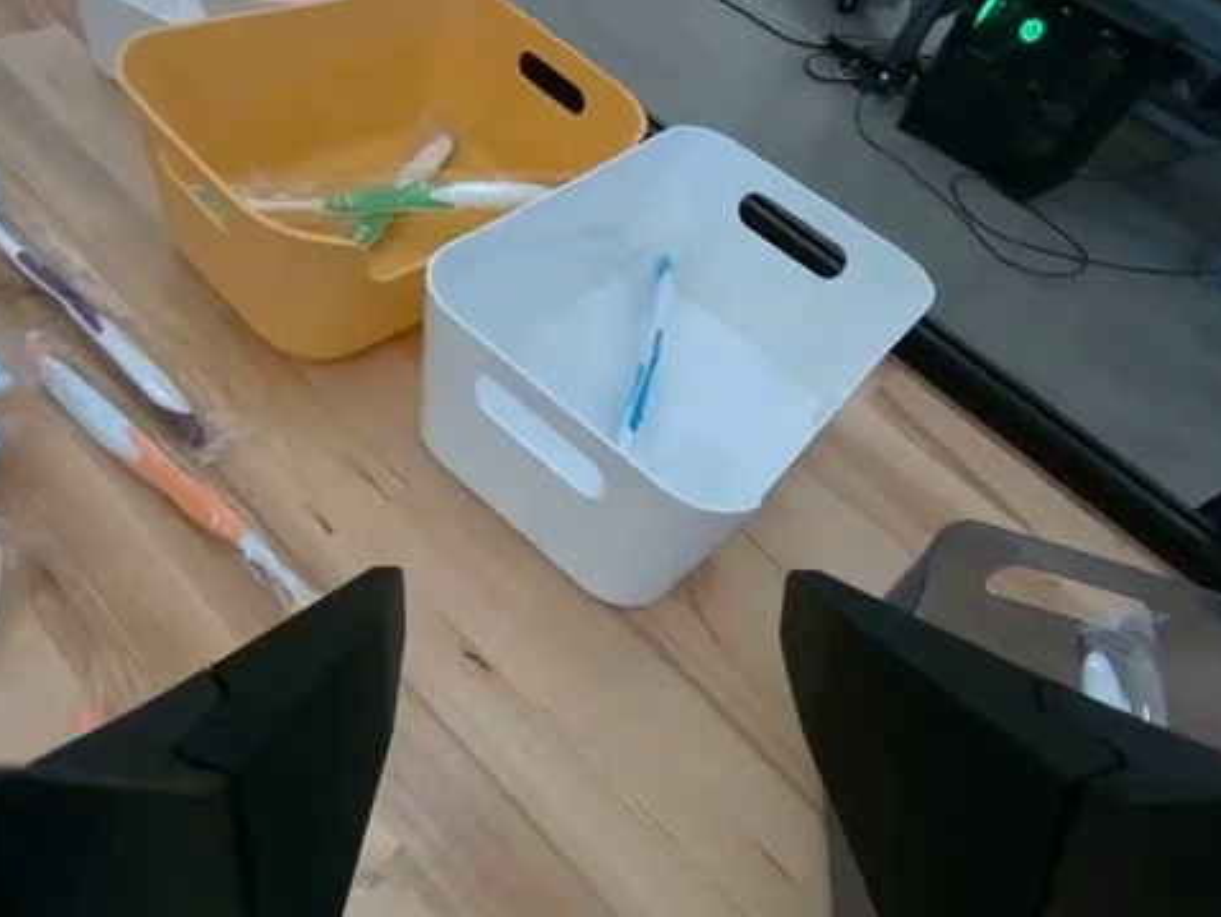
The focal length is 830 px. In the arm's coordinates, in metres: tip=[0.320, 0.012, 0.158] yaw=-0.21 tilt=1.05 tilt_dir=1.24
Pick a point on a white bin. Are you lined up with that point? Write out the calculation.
White bin: pixel (542, 445)
Where the gripper would land, going straight down: (430, 886)
Error right in the image ~ 0.022 m
Error up in the image ~ 0.123 m
Image right, in the arm's axes = (cos(yaw), sin(yaw)) = (cos(-0.21), sin(-0.21)) = (0.978, -0.208)
Image up, in the arm's axes = (-sin(yaw), cos(yaw)) = (0.208, 0.978)
Move = error right * image right + error up * image up = 0.022 * (0.978, -0.208) + 0.123 * (0.208, 0.978) = (0.047, 0.116) m
New position = tip + move = (0.320, 0.012) + (0.047, 0.116) = (0.367, 0.128) m
Distance to move = sqrt(0.047**2 + 0.116**2) = 0.125 m
Lined up (within 0.02 m)? 0.125 >= 0.02, so no
